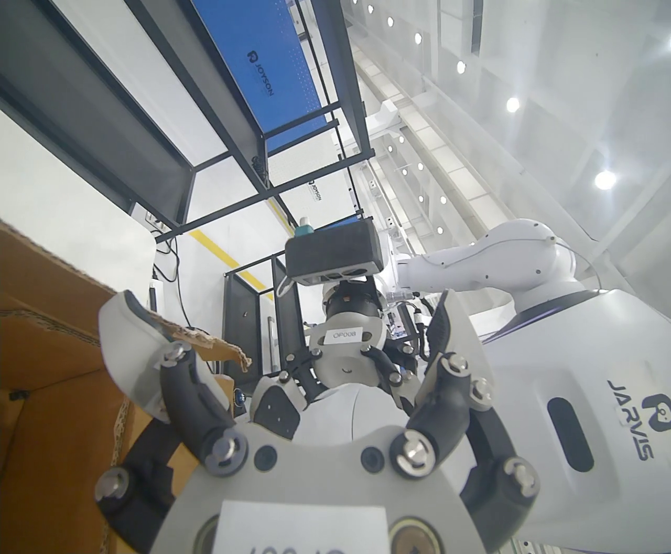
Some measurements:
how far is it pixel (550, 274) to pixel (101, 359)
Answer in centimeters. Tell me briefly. The vector from pixel (550, 274) to pixel (101, 359) has a length of 53.7 centimeters.
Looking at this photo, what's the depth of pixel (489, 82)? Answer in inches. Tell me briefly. The camera sees pixel (489, 82) at a depth of 148.6 inches.
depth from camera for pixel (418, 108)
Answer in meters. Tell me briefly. Looking through the camera, pixel (418, 108) is about 5.084 meters away.
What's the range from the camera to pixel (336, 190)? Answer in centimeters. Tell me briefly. The camera sees pixel (336, 190) at a depth of 340.6 centimeters.
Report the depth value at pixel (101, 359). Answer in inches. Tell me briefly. Pixel (101, 359) lies at roughly 8.1 inches from the camera.
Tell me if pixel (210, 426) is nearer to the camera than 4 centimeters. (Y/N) N
